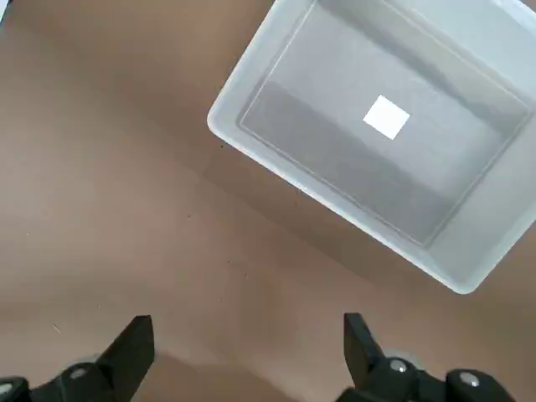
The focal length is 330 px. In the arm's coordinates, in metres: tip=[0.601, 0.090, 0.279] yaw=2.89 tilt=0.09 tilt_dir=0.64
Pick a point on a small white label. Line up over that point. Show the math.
Small white label: pixel (383, 116)
Where the gripper would land: (275, 205)
Offset right in the picture ~ 0.133 m
Offset up in the picture ~ 0.110 m
Picture right, in the arm's axes = (cos(yaw), sin(yaw)) = (cos(2.89), sin(2.89)) = (-0.969, 0.249)
Picture up, in the arm's axes = (-sin(yaw), cos(yaw)) = (-0.249, -0.969)
Move = offset right * picture right + offset up * picture up = 0.133 * (-0.969, 0.249) + 0.110 * (-0.249, -0.969) = (-0.156, -0.073) m
New position = tip + move = (0.601, 0.090) + (-0.156, -0.073) = (0.445, 0.017) m
Length of the move = sqrt((-0.156)**2 + (-0.073)**2) = 0.172 m
Lined up already (within 0.02 m)? 0.172 >= 0.02, so no
